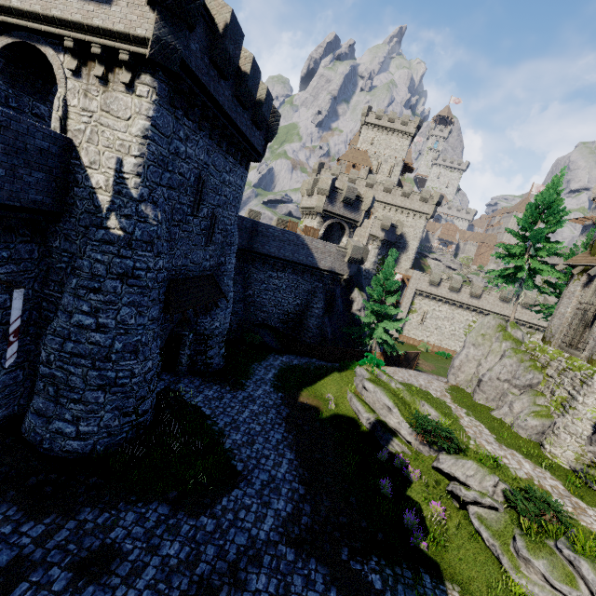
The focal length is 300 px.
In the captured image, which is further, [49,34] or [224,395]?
[224,395]

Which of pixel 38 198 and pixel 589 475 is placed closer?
pixel 38 198

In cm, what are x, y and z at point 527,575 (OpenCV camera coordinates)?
(755, 914, 980)

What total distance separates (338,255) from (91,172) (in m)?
21.9

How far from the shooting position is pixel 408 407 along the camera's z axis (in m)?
17.4

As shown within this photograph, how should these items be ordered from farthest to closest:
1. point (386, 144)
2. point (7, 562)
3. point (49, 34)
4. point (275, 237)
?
point (386, 144)
point (275, 237)
point (49, 34)
point (7, 562)

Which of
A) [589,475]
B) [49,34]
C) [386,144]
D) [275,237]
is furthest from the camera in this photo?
[386,144]

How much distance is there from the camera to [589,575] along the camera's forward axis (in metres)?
8.86

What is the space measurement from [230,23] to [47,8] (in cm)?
572

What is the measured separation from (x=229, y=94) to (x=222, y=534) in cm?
1710

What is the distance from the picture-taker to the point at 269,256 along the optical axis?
88.2 feet

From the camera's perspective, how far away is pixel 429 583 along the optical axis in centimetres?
980

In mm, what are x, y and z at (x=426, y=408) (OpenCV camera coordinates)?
(7520, 6480, 17500)

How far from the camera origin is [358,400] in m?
18.8

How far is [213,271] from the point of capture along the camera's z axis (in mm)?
18531

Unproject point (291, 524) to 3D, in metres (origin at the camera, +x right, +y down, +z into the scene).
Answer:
(-0.22, 8.17, 10.73)

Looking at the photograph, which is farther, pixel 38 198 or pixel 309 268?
pixel 309 268

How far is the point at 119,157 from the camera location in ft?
33.7

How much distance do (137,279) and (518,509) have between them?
17523 mm

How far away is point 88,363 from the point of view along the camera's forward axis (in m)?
10.7

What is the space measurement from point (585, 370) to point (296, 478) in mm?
17060

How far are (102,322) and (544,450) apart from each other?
22377 mm

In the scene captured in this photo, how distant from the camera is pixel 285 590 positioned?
28.0 ft
